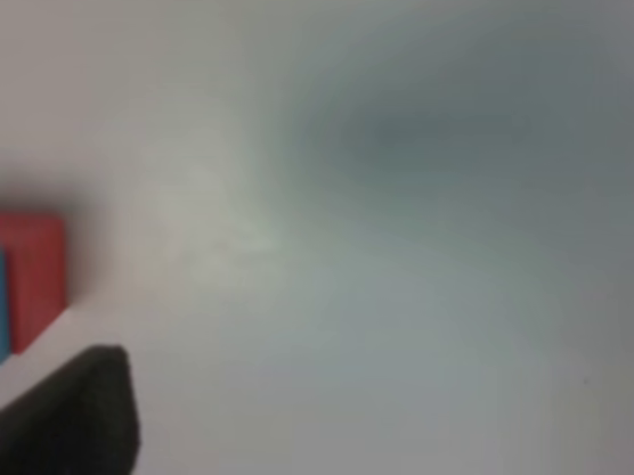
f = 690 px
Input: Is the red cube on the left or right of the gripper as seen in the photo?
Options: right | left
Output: left
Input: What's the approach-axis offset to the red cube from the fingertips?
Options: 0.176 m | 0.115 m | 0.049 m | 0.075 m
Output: 0.115 m
